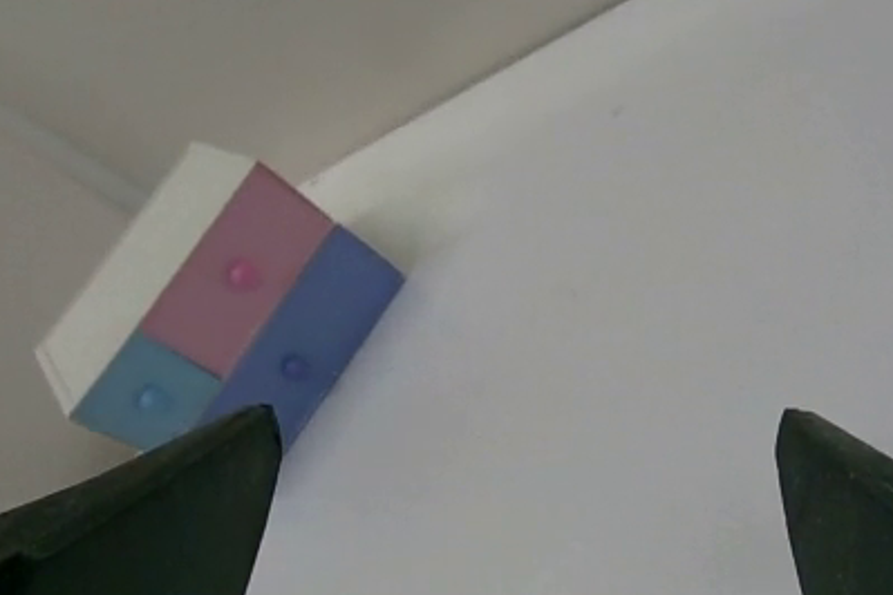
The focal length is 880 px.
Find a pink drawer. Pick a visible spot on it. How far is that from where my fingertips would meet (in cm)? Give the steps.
Where the fingertips would meet: pixel (522, 430), depth ≈ 14.9 cm
Pink drawer: pixel (251, 256), depth ≈ 66.3 cm
Forward = object depth - fingertip depth = 66.3 - 14.9 = 51.4 cm
Right of the fingertips ≈ -22.5 cm
Down from the fingertips ≈ -6.6 cm
Straight-line distance = √(forward² + right² + down²) = √(51.4² + (-22.5)² + (-6.6)²) = 56.5 cm
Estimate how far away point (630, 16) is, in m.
0.757
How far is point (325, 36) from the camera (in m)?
0.855
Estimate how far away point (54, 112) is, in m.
0.965
